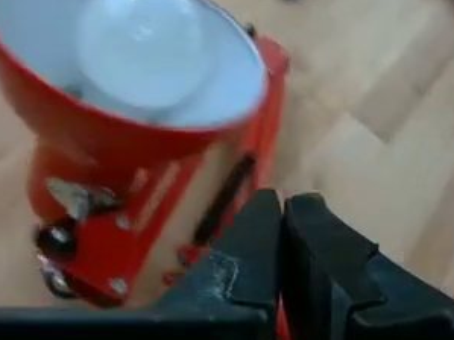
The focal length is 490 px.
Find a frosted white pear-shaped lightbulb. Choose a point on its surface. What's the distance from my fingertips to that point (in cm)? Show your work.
Where the fingertips would meet: at (282, 213), depth: about 11.0 cm
Frosted white pear-shaped lightbulb: at (140, 38), depth: about 20.0 cm
Ahead = object depth - fingertip depth = 20.0 - 11.0 = 9.0 cm
Right of the fingertips: about -4.9 cm
Down from the fingertips: about -5.5 cm
Total distance = sqrt(ahead^2 + right^2 + down^2) = sqrt(9.0^2 + (-4.9)^2 + (-5.5)^2) = 11.6 cm
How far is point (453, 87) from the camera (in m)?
0.499
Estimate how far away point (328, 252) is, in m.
0.074
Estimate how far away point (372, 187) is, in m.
0.379
